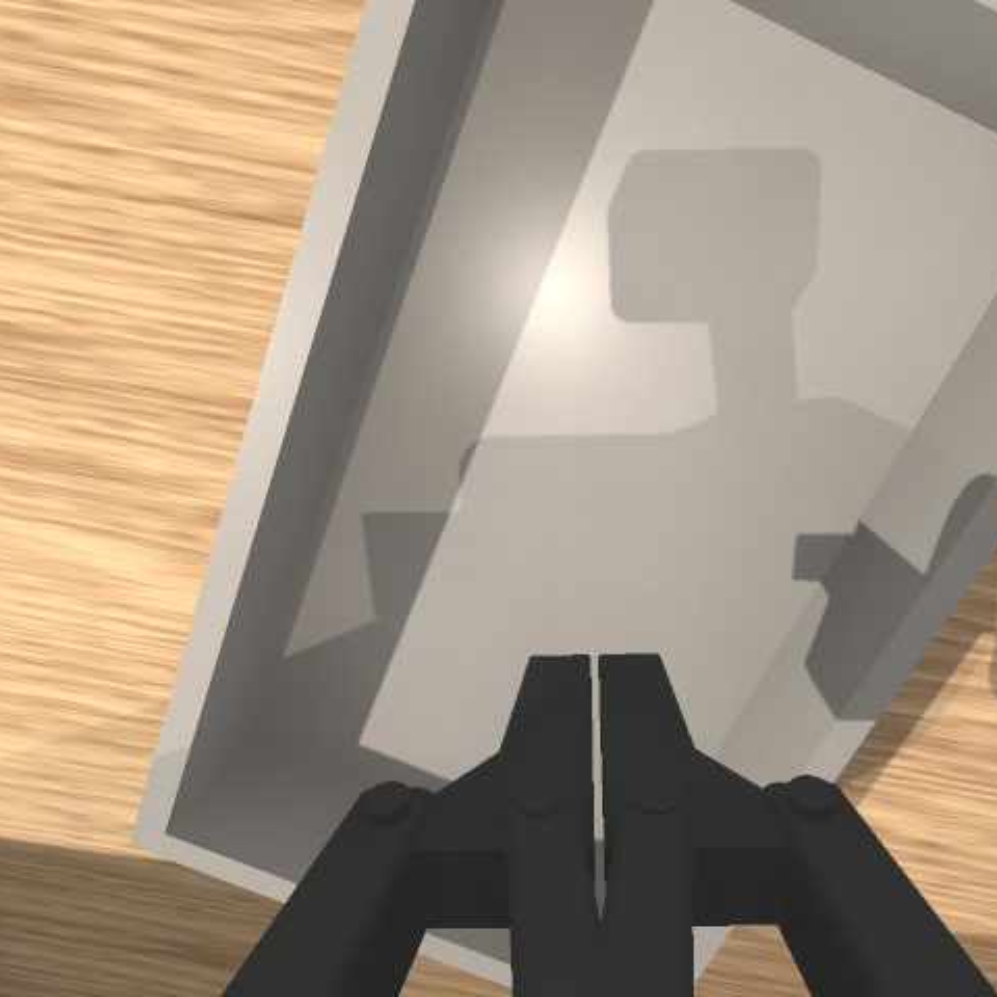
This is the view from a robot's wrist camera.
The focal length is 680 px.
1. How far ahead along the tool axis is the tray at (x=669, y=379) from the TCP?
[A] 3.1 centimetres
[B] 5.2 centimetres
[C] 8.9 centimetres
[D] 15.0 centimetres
[B] 5.2 centimetres
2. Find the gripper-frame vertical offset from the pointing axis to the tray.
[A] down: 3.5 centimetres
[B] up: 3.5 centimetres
[B] up: 3.5 centimetres
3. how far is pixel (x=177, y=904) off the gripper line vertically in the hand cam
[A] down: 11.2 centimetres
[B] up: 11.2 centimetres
[A] down: 11.2 centimetres
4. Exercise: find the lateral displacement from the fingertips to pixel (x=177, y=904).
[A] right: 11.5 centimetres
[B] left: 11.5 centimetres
[B] left: 11.5 centimetres
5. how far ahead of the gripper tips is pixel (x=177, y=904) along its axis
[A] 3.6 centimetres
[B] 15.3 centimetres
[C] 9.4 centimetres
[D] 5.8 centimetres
[D] 5.8 centimetres
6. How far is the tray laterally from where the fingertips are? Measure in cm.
right: 1.5 centimetres
